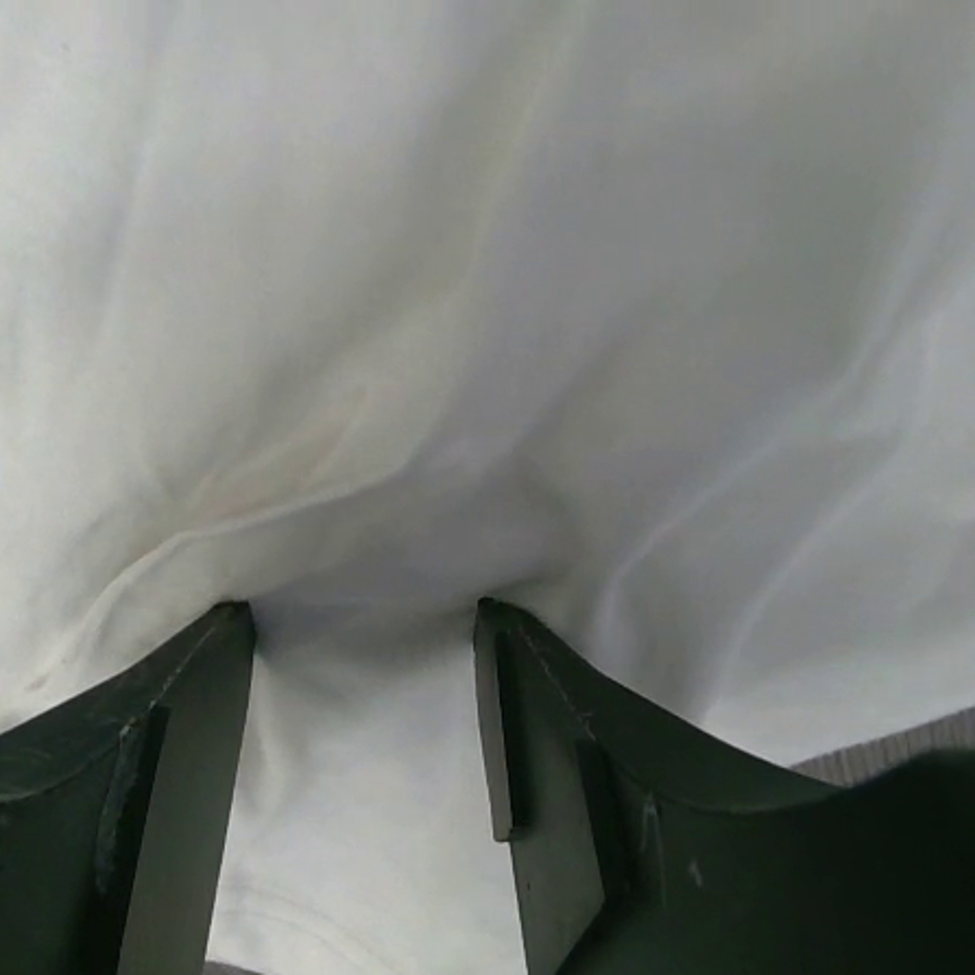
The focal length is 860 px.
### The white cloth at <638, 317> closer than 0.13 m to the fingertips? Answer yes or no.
yes

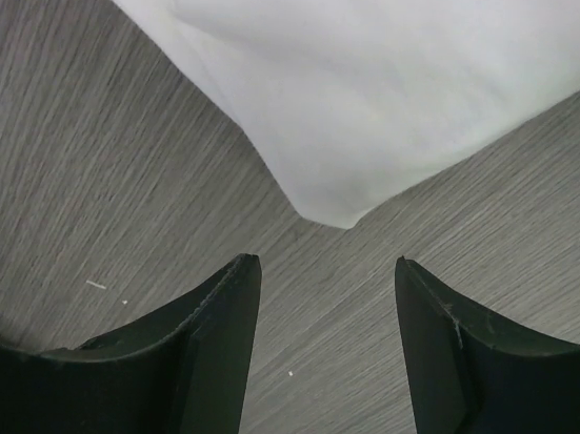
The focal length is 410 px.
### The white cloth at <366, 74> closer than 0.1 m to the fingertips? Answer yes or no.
yes

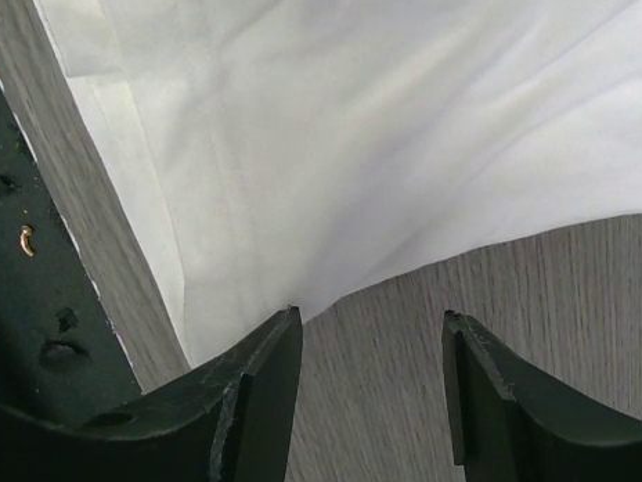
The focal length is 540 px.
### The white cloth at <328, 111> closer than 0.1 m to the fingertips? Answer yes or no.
yes

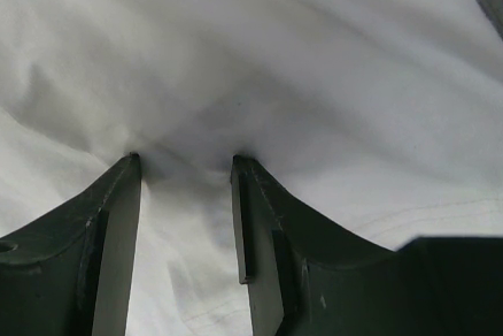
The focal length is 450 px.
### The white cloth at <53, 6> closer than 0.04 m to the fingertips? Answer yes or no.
no

